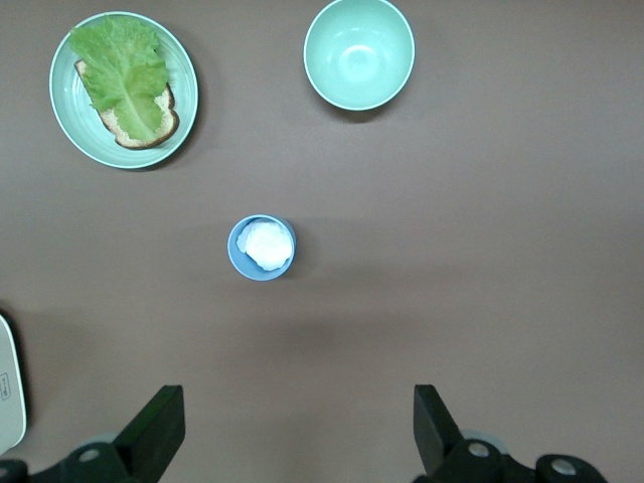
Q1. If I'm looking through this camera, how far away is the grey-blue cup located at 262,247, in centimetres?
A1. Approx. 52.7 centimetres.

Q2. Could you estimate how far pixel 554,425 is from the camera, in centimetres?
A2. Approx. 59.2 centimetres.

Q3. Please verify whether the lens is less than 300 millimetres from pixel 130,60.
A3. No.

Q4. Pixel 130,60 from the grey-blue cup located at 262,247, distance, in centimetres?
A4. Approx. 29.5 centimetres.

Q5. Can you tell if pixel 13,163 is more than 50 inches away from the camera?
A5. No.

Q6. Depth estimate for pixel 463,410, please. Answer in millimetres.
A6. Approx. 592 millimetres.

